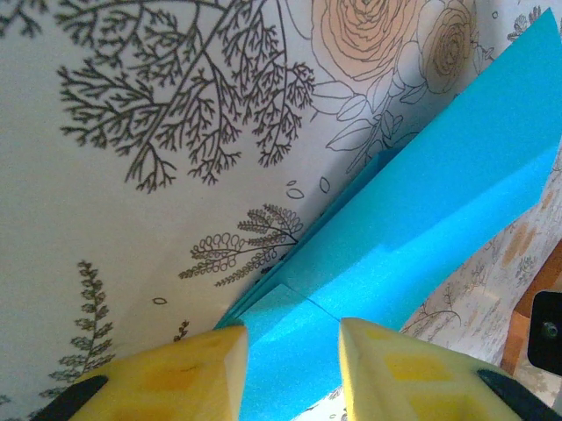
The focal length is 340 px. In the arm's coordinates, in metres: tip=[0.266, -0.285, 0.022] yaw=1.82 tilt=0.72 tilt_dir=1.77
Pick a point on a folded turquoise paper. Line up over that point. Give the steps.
Folded turquoise paper: at (421, 219)
Where the gripper would land: (278, 325)
Offset right in the picture: about 0.052 m
Offset up in the picture: about 0.019 m
Picture right, in the arm's axes = (cos(yaw), sin(yaw)) = (cos(1.82), sin(1.82)) = (-0.247, 0.969)
Picture up, in the arm's axes = (-sin(yaw), cos(yaw)) = (-0.969, -0.247)
Move = offset right * picture right + offset up * picture up = 0.052 * (-0.247, 0.969) + 0.019 * (-0.969, -0.247) = (-0.031, 0.046) m
Target = tip + move = (0.266, -0.285) + (-0.031, 0.046) = (0.235, -0.239) m
Length of the move = sqrt((-0.031)^2 + 0.046^2) = 0.055 m
Lined up to begin with (within 0.02 m)? 0.055 >= 0.02, so no
